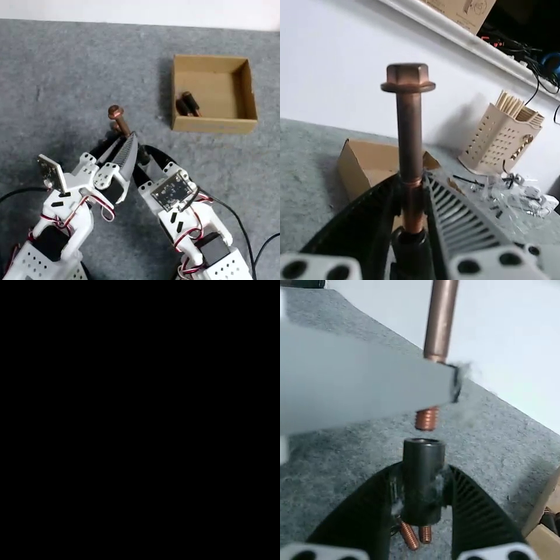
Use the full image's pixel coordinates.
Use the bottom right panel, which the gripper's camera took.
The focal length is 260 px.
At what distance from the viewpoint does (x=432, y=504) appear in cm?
10.4

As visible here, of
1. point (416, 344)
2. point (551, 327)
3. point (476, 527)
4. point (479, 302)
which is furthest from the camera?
point (416, 344)

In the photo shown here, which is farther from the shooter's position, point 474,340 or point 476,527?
point 474,340

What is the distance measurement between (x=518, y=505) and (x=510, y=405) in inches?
9.10

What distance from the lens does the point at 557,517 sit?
26.5cm

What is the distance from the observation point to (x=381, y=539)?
0.262 ft

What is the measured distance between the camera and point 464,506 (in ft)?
0.316

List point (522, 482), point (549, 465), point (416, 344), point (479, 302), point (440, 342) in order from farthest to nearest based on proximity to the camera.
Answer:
point (416, 344)
point (479, 302)
point (549, 465)
point (522, 482)
point (440, 342)

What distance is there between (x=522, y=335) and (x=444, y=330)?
376 mm

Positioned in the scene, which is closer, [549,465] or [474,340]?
[549,465]

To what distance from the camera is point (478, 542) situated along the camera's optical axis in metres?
0.077

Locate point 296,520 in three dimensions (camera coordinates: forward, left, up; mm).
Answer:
(210, 95, -78)

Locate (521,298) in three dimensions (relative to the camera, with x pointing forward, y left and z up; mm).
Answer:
(413, -163, 195)

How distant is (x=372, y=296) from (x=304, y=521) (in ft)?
1.775

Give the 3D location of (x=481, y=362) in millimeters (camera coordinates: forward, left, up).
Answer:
(488, -115, 109)

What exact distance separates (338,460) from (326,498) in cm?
4.6

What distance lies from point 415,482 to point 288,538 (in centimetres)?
14.7

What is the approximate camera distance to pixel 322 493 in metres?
0.234

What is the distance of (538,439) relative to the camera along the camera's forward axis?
0.406 metres

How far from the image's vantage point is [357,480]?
0.254 m

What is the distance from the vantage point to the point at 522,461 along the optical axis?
35.0 centimetres

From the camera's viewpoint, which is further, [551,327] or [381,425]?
[551,327]

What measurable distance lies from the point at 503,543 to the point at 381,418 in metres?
0.274
